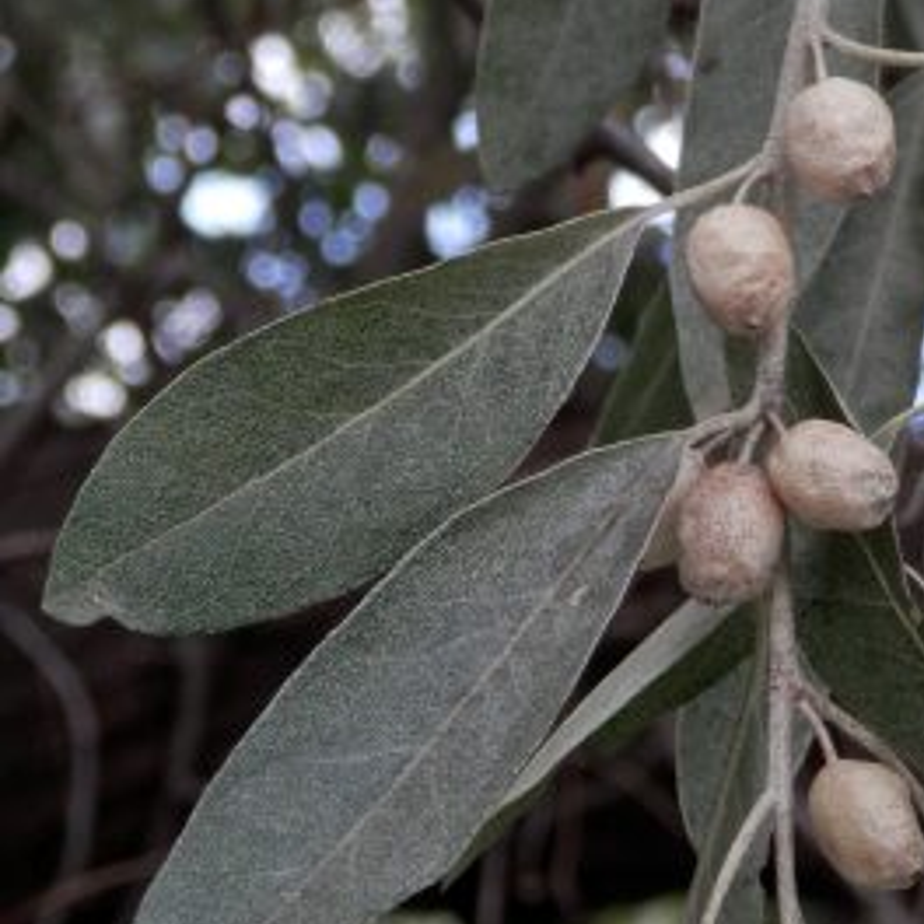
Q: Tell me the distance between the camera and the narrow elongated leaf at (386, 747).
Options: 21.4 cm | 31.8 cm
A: 31.8 cm
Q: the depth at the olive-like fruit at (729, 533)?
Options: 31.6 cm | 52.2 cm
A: 31.6 cm
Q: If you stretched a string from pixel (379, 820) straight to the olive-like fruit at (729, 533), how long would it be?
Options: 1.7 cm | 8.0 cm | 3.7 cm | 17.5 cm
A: 3.7 cm
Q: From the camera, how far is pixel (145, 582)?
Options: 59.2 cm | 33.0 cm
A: 33.0 cm
